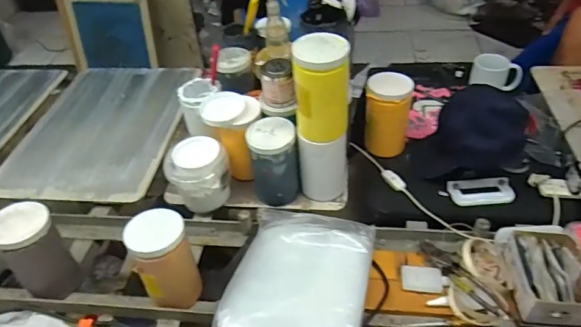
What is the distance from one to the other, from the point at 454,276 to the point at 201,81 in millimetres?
666

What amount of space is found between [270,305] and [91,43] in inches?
83.40

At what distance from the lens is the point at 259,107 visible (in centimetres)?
88.4

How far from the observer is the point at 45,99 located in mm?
1277

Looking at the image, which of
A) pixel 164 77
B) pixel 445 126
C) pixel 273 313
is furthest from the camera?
pixel 164 77

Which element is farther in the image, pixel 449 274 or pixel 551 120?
pixel 551 120

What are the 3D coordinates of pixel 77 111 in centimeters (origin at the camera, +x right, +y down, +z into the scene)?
(-61.1, -14.8, 122.6)

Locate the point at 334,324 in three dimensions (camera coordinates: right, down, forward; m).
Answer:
(0.068, 0.251, 0.664)

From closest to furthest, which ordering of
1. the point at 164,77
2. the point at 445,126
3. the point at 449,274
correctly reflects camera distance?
the point at 449,274 → the point at 445,126 → the point at 164,77

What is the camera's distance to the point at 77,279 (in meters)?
0.853

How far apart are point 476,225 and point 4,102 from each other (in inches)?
52.92

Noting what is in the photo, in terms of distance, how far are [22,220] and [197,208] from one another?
323 mm

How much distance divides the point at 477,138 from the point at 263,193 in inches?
17.14

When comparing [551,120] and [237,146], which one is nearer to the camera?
[237,146]

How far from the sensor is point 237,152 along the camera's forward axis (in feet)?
3.048

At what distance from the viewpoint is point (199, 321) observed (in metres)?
0.759

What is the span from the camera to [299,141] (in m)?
0.826

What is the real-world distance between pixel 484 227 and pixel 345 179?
28.6cm

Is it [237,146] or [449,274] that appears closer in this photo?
[449,274]

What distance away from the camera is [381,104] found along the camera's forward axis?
887 millimetres

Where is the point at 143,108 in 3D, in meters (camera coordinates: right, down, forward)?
(-0.417, -0.155, 1.215)

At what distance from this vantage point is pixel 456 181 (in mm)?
911

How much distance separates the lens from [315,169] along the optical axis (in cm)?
84.5
